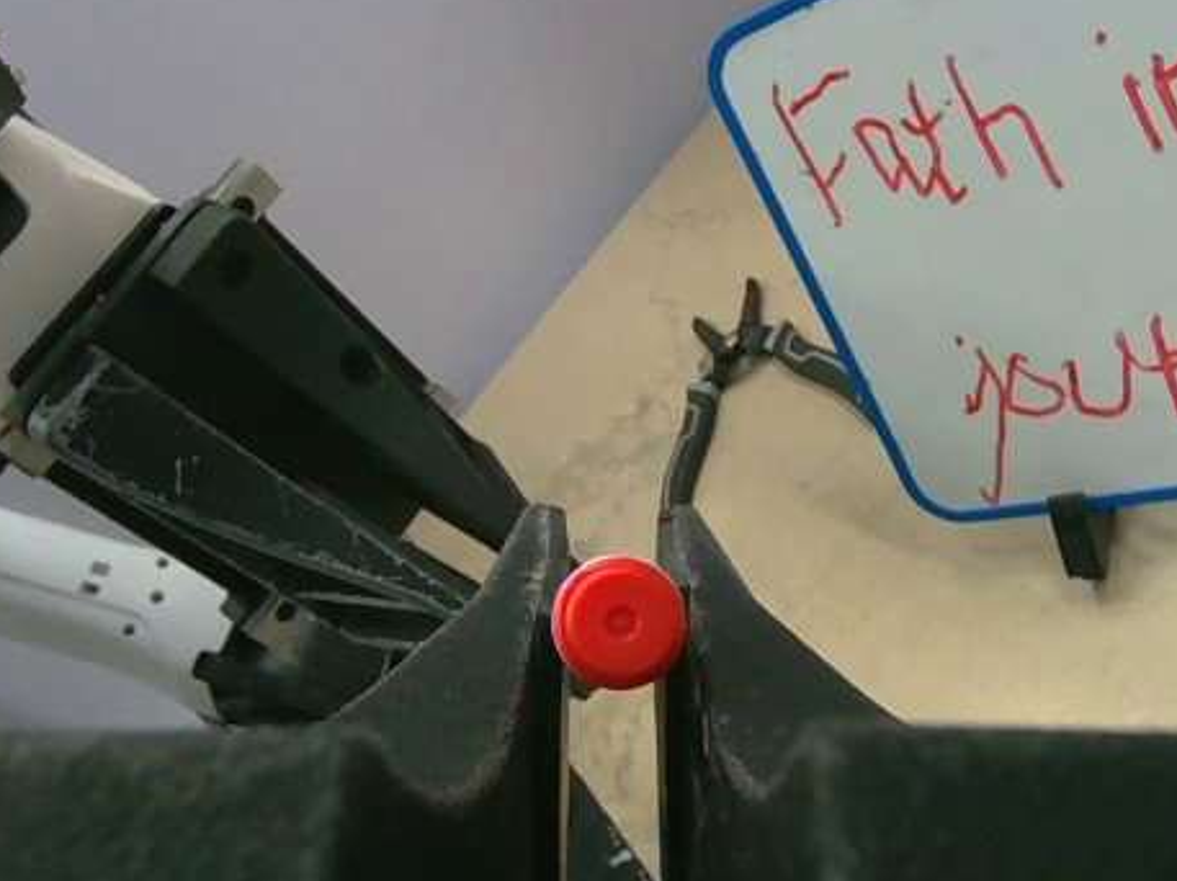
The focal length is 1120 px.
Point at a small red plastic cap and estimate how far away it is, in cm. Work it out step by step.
Position in the image: (619, 624)
Opposite edges: (552, 623), (686, 623)
Span in pixels = 686 - 552 = 134 px
Real span ≈ 1.0 cm
Depth = focal length * real span / span in pixels = 1120 * 1.0 / 134 = 8.4 cm
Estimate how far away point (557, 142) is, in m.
0.809
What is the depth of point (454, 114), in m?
0.771
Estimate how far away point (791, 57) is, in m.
0.375
